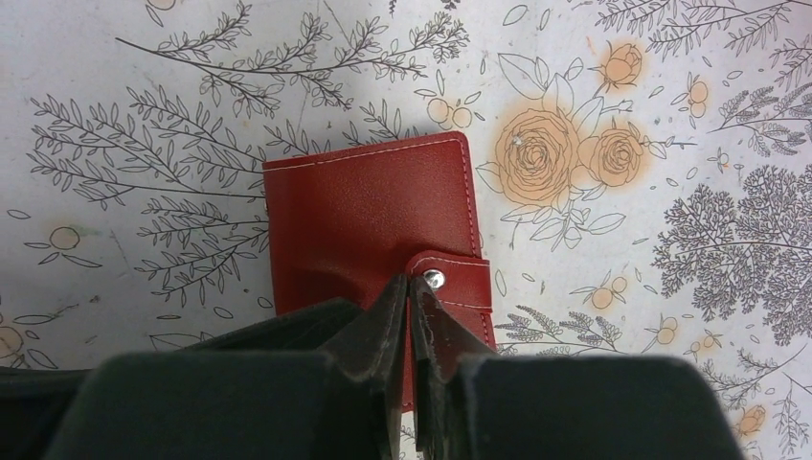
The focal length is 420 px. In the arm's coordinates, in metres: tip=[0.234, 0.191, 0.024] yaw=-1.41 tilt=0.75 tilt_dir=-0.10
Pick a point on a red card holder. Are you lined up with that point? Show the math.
Red card holder: at (373, 206)
Spot straight below the gripper: (395, 271)
Offset right in the image ≈ -0.011 m
Offset up in the image ≈ 0.027 m
Image right, in the arm's axes = (cos(yaw), sin(yaw)) = (cos(-1.41), sin(-1.41)) = (0.160, -0.987)
Image up, in the arm's axes = (-sin(yaw), cos(yaw)) = (0.987, 0.160)
Move = offset right × image right + offset up × image up = -0.011 × (0.160, -0.987) + 0.027 × (0.987, 0.160) = (0.025, 0.015) m
New position = tip + move = (0.234, 0.191) + (0.025, 0.015) = (0.259, 0.206) m
Length of the move = √(0.025² + 0.015²) = 0.029 m
Lined up (within 0.02 m)? 0.029 ≥ 0.02, so no
